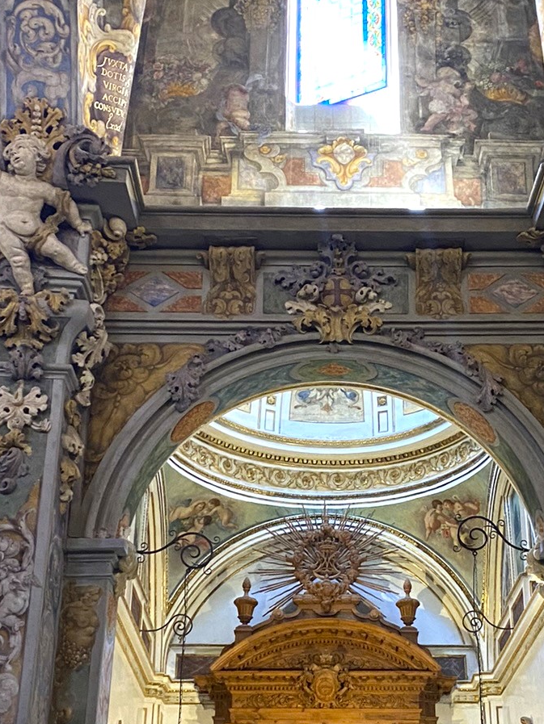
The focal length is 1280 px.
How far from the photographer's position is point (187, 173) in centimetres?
1107

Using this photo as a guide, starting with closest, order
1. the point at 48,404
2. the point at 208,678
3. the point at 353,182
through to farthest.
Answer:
the point at 48,404
the point at 353,182
the point at 208,678

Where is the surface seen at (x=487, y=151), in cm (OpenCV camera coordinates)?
(185, -180, 1103)

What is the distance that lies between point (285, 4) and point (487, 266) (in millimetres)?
3476

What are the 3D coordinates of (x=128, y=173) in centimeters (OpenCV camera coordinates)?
(-106, -140, 983)

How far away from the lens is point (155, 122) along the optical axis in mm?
11394

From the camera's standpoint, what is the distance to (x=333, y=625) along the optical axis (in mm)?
16176

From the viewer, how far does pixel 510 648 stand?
48.2 feet

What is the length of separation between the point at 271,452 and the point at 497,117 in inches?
253

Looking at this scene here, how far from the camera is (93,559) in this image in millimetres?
9237

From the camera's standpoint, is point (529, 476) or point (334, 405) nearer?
point (529, 476)

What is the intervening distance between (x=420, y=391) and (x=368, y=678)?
6.99 meters

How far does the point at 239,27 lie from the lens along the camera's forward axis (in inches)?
471

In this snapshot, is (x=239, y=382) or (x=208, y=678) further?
(x=208, y=678)

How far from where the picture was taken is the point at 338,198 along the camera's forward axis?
10.9 m

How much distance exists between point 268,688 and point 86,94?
28.1 ft

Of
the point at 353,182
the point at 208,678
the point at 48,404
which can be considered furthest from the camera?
the point at 208,678

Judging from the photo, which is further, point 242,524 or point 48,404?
point 242,524

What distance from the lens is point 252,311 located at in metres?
10.2

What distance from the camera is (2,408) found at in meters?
8.99

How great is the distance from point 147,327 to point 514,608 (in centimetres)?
652

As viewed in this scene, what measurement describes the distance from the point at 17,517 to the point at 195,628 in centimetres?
871

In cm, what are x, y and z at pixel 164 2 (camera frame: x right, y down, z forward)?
(-95, -324, 1207)
